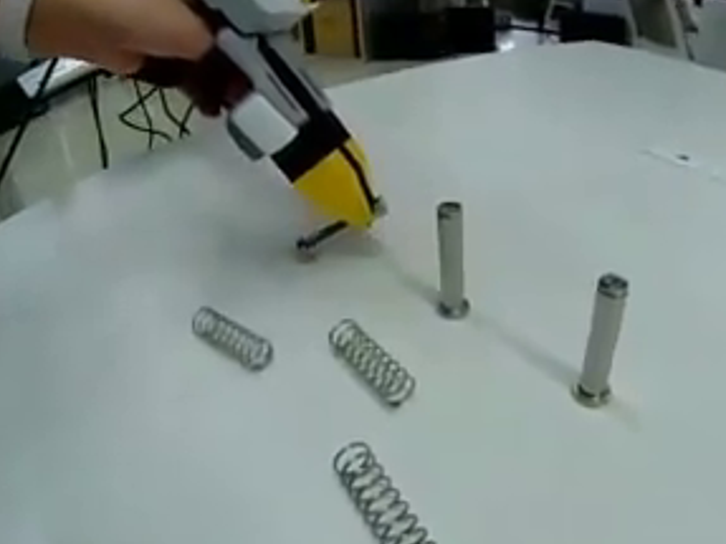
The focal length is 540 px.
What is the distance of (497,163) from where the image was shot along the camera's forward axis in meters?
0.435

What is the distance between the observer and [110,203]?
489mm

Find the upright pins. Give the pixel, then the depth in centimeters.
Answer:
(451, 256), 24.8 centimeters

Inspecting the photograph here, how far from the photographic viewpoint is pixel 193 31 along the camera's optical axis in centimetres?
24.3

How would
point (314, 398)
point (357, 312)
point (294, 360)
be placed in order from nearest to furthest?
point (314, 398), point (294, 360), point (357, 312)

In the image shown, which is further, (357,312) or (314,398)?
(357,312)

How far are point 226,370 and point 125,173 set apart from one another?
412 mm

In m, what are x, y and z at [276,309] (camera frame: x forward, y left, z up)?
(0.292, 0.047, -0.020)

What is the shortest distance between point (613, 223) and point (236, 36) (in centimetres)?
25.9

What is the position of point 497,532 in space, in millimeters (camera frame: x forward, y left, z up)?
(162, -44, -88)

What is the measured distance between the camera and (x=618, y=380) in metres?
0.212

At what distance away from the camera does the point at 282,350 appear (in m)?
0.261

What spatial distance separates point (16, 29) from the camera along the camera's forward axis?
23.4cm

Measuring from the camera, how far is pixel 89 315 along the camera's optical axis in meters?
0.319

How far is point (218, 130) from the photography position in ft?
2.121

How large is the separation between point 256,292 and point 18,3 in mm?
226

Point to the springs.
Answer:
[236,340]

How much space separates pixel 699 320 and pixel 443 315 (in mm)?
136

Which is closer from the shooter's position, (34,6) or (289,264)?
(34,6)
